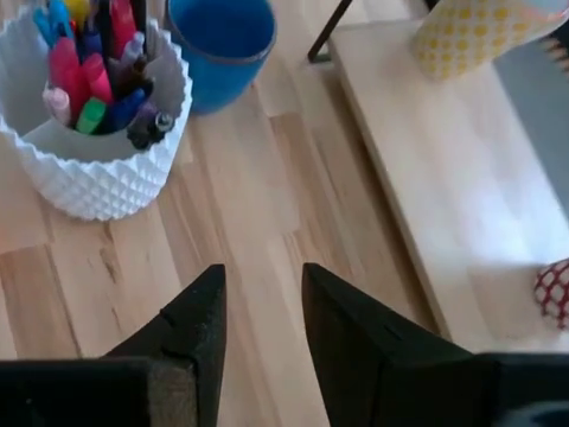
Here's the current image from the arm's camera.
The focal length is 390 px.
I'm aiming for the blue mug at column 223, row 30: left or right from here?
Left
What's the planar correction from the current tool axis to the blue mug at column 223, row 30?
0.019 meters left, 0.088 meters up
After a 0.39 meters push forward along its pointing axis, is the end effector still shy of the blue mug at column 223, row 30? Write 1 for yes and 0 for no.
0
